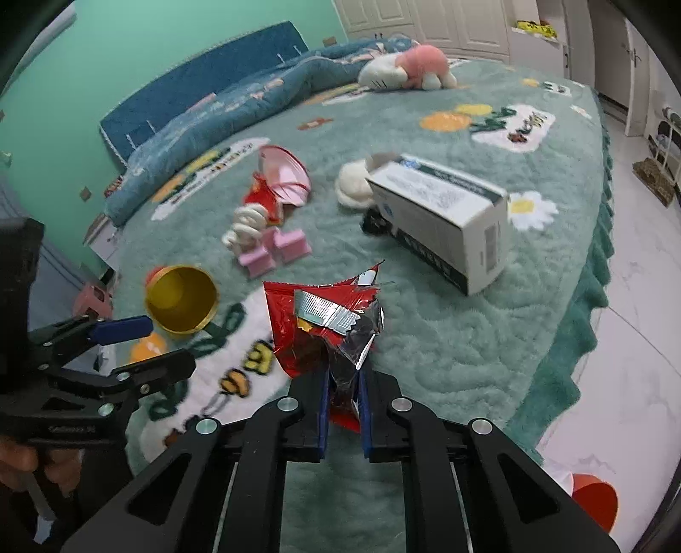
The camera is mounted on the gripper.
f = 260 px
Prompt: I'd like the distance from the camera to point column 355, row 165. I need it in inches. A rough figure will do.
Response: 11 inches or so.

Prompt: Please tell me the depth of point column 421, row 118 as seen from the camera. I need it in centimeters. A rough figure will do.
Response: The camera is 37 centimeters from point column 421, row 118.

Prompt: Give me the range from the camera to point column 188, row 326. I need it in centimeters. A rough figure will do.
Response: 23 centimeters.

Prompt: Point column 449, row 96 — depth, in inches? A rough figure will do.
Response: 17 inches from the camera.

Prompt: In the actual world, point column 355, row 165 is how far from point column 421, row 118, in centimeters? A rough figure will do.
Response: Roughly 23 centimeters.

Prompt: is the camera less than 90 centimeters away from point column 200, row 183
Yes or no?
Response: yes

